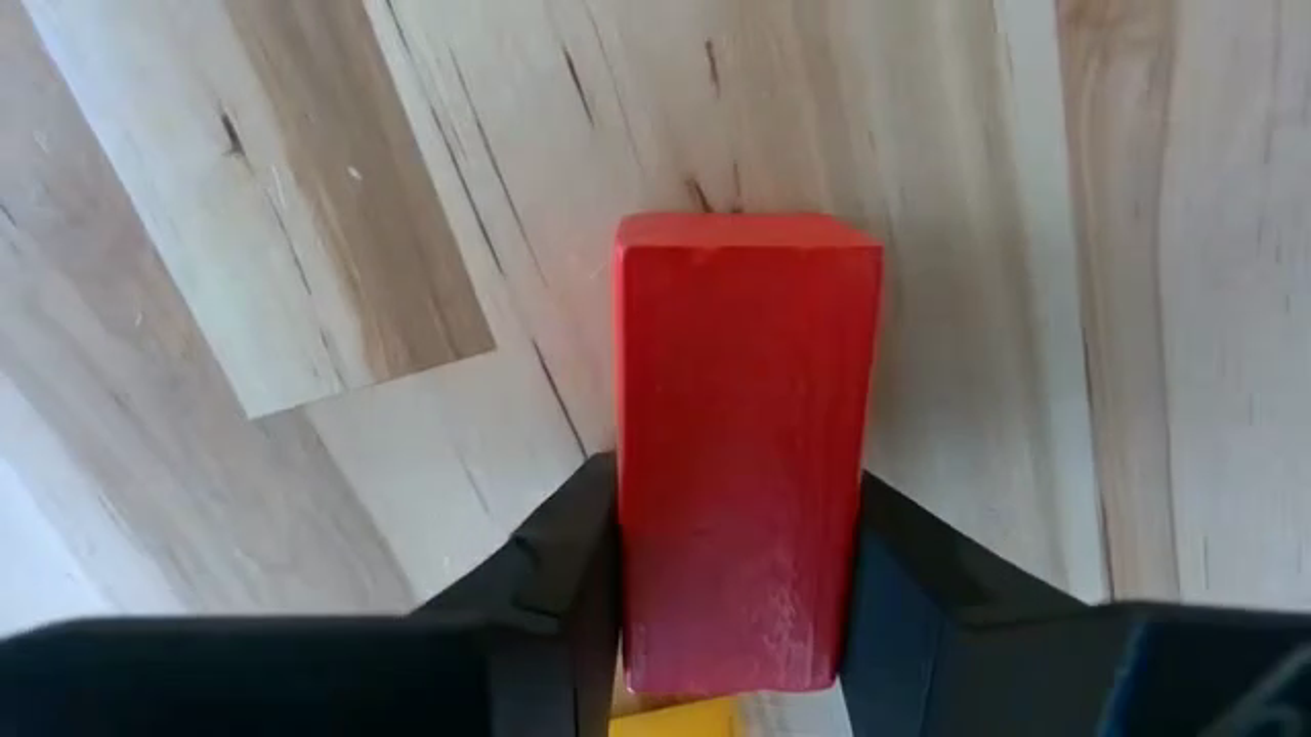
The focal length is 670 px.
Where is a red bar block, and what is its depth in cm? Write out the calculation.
Location: (748, 451)
Opposite edges: (617, 456), (861, 456)
Apparent size = 861 − 617 = 244 px
Real size ≈ 2.8 cm
Distance from the camera = focal length × real size / apparent size = 670 × 2.8 / 244 = 7.7 cm
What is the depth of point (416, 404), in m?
0.107
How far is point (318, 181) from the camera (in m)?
0.095
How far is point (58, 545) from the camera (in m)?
0.117
